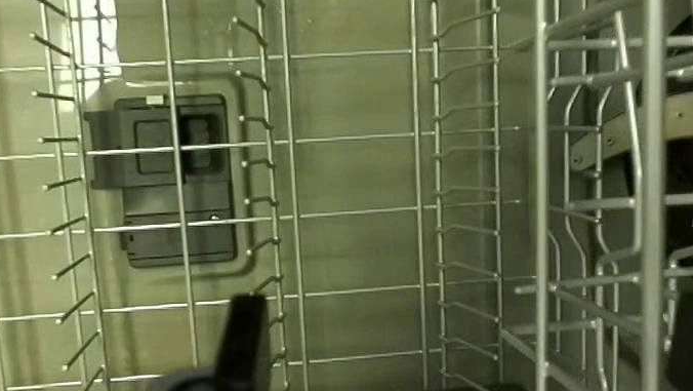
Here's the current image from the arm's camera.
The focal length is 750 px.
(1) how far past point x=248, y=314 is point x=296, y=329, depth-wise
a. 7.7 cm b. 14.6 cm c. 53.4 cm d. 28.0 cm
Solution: c. 53.4 cm
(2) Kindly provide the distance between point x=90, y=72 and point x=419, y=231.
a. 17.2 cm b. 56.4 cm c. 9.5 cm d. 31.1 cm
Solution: d. 31.1 cm
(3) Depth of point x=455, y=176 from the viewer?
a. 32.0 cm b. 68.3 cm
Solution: b. 68.3 cm
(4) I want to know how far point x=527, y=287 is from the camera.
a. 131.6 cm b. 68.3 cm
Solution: b. 68.3 cm
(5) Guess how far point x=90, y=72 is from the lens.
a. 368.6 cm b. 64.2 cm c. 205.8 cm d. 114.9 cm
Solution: b. 64.2 cm
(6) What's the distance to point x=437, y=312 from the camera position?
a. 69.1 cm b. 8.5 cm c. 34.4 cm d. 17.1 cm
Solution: a. 69.1 cm
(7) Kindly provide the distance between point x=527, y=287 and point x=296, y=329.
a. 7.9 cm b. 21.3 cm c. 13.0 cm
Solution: b. 21.3 cm
